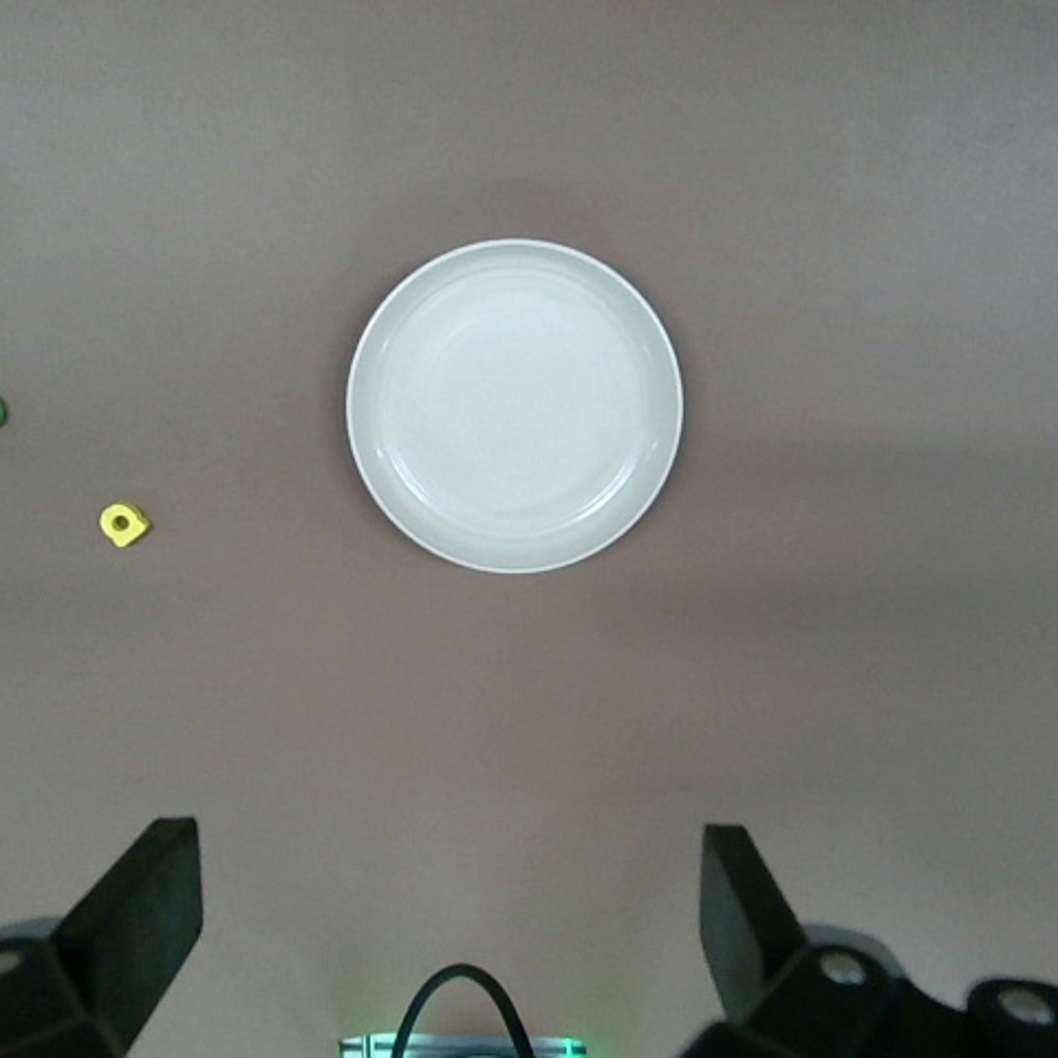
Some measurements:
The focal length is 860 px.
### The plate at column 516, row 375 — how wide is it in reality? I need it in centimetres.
roughly 19.8 cm

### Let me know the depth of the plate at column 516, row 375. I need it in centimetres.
roughly 51.6 cm

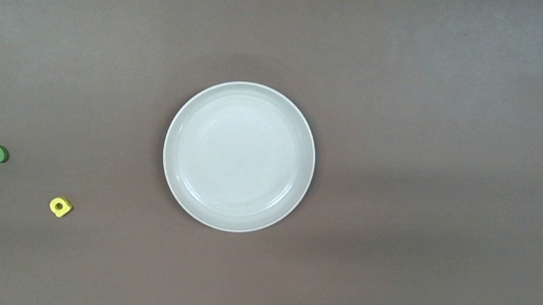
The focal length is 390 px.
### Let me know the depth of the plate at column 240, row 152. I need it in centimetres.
roughly 51.8 cm

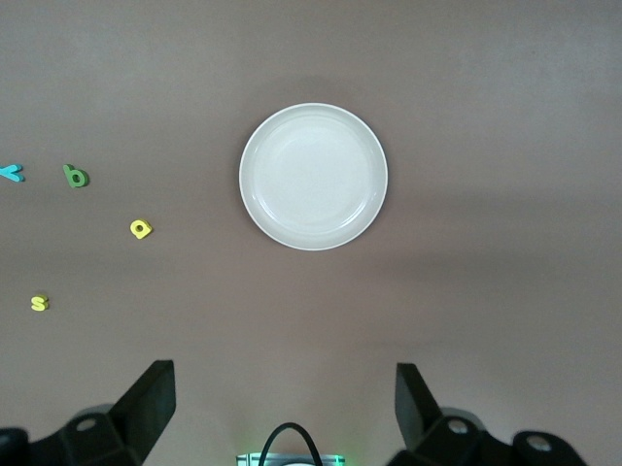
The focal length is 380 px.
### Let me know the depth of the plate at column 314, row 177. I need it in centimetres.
roughly 52.1 cm

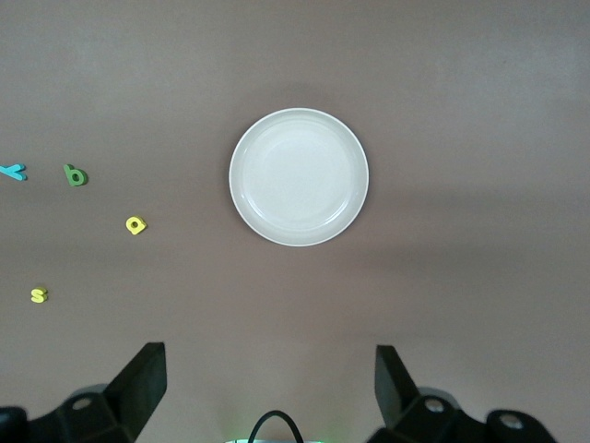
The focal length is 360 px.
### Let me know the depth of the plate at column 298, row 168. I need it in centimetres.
roughly 52.2 cm

